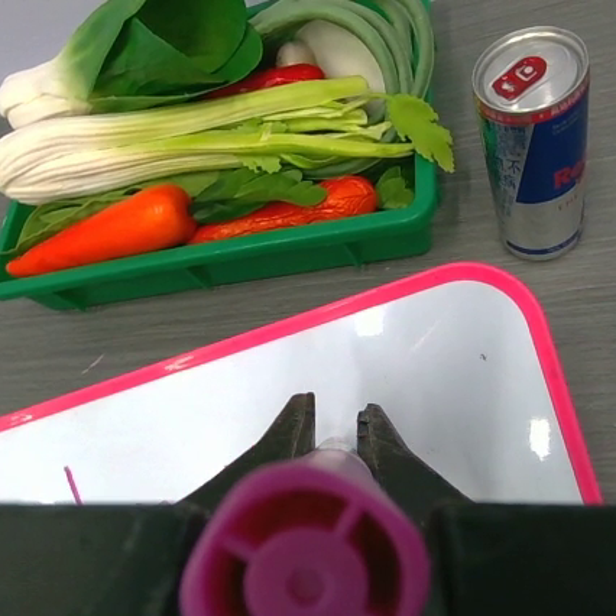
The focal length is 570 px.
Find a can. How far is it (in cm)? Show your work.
Pixel: (532, 73)
Edges: (483, 143), (586, 143)
Apparent size = 586 - 483 = 103 px
Real size ≈ 5.0 cm
Distance from the camera = focal length * real size / apparent size = 570 * 5.0 / 103 = 27.7 cm
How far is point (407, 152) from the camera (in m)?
0.354
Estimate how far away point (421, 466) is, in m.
0.099
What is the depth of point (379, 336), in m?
0.182
